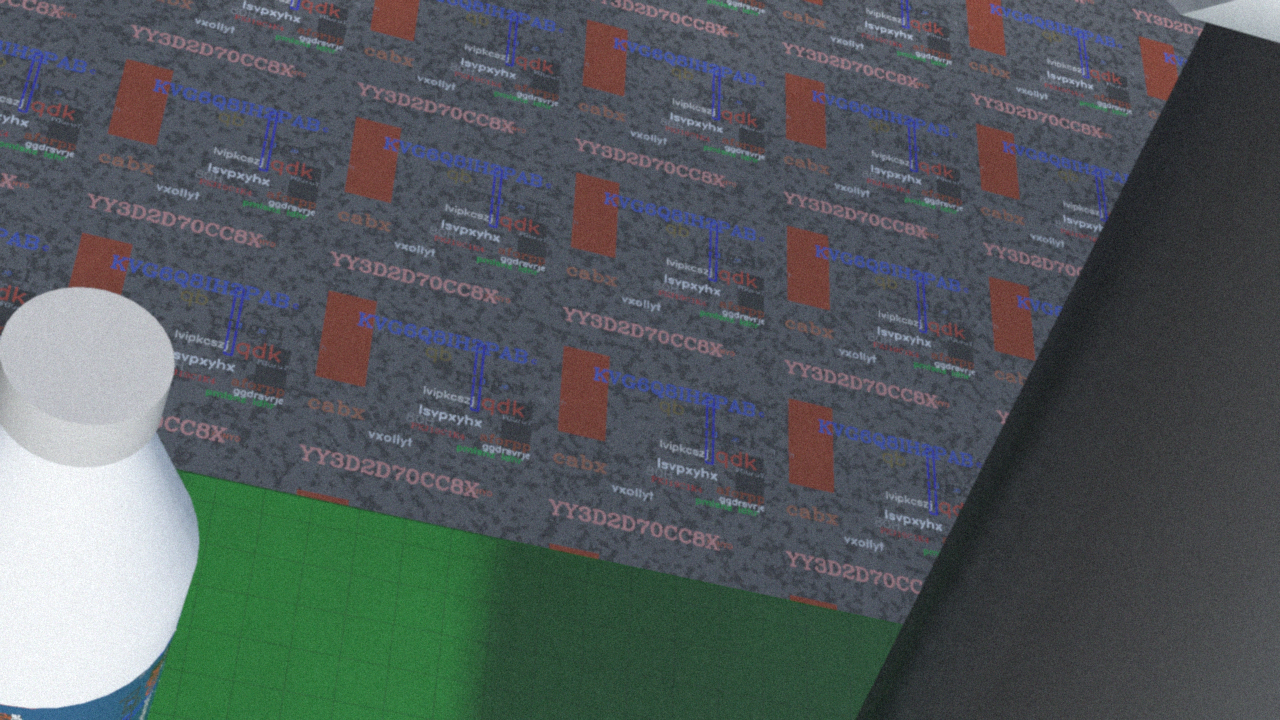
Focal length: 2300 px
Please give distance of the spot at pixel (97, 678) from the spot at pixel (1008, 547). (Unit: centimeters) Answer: around 20.3 centimetres
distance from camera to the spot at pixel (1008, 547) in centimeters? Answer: around 31.0 centimetres
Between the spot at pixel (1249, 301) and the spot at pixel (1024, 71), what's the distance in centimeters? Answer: around 181.5 centimetres
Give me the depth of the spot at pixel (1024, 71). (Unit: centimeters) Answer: around 204.8 centimetres
